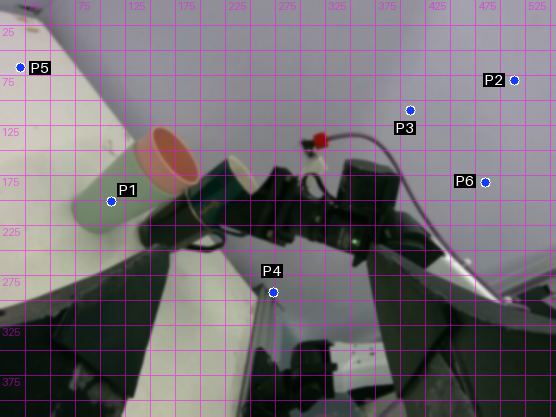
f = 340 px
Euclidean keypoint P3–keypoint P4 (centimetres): 53.5
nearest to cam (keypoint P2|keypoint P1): keypoint P1
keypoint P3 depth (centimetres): 68.8
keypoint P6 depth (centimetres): 73.0
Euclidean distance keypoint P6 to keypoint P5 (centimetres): 87.7
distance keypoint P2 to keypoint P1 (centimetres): 74.8
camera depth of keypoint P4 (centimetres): 87.2
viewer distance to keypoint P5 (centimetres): 50.4
